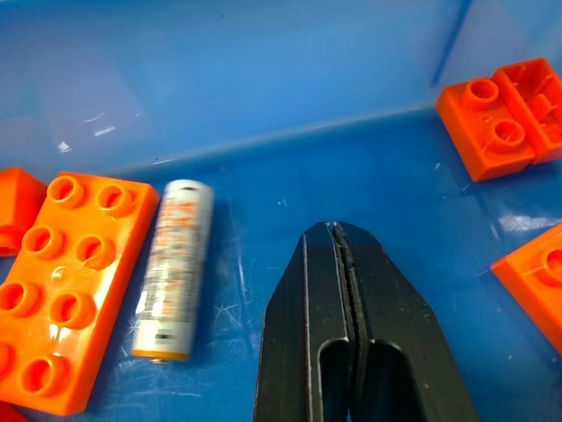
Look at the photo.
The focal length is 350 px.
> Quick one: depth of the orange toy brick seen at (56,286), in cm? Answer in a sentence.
In camera coordinates, the orange toy brick seen at (56,286) has a depth of 9.5 centimeters.
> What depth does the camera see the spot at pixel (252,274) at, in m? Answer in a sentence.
From where the picture was taken, the spot at pixel (252,274) is about 0.106 meters away.
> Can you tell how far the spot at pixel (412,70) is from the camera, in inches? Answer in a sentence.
The depth of the spot at pixel (412,70) is 4.4 inches.
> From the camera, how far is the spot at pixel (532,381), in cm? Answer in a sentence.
Seen from the camera, the spot at pixel (532,381) lies at a depth of 9.1 centimeters.
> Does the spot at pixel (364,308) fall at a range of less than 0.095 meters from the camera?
yes
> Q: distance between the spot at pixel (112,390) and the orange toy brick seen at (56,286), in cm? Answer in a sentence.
The straight-line distance between the spot at pixel (112,390) and the orange toy brick seen at (56,286) is 3.2 centimeters.
